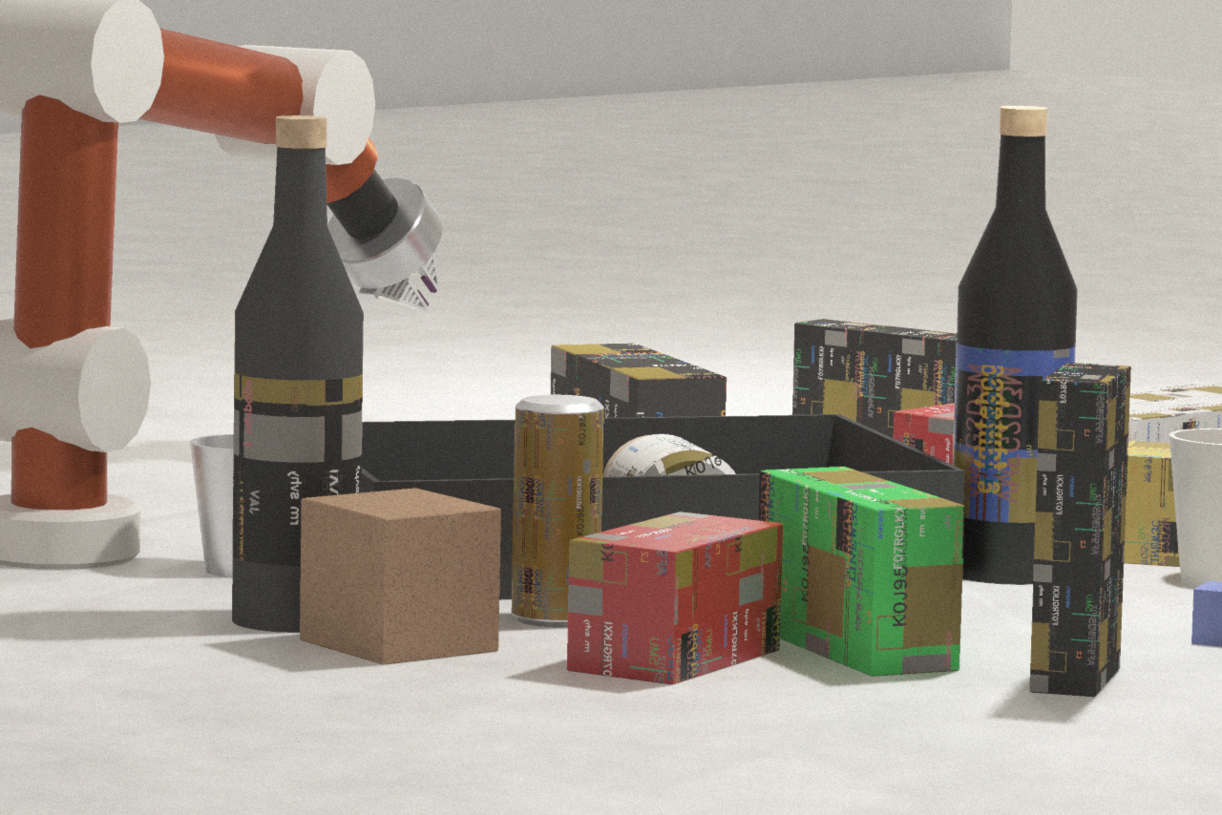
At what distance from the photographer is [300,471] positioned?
8.775 feet

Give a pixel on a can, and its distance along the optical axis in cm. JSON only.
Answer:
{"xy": [553, 499], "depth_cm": 270.8}

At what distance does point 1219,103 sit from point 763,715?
16.903 feet

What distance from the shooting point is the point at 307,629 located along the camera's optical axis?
2.656 meters

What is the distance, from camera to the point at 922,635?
102.38 inches

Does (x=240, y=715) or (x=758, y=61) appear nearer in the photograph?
(x=240, y=715)

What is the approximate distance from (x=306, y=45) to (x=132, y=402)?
3947 mm

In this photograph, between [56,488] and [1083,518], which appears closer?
[1083,518]

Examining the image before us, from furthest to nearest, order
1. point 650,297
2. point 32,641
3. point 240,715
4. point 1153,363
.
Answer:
point 650,297, point 1153,363, point 32,641, point 240,715

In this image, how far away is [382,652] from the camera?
102.13 inches

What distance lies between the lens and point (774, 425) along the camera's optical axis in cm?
310.9

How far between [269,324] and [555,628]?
0.251m

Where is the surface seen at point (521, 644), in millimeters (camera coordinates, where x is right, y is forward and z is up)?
(-52, 2665, -139)

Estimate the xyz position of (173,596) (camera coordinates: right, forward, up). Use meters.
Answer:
(-0.268, 2.796, -0.116)

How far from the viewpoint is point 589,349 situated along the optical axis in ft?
11.285

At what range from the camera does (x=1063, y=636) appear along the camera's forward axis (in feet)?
8.352

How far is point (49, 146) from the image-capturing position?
287.5cm

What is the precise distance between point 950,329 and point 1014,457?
138.5 cm
